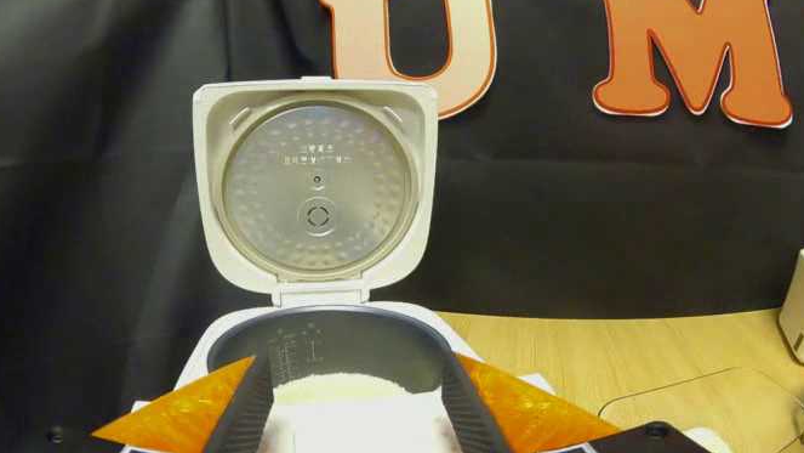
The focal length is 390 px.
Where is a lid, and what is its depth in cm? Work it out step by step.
Position in the image: (313, 147)
Opposite edges: (199, 191), (432, 191)
Size in pixels = 432 - 199 = 233 px
Actual size: about 24.0 cm
Distance = focal length * actual size / size in pixels = 390 * 24.0 / 233 = 40.2 cm
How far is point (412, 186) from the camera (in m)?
0.40
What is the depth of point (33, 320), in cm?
46.8
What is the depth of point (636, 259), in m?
0.48
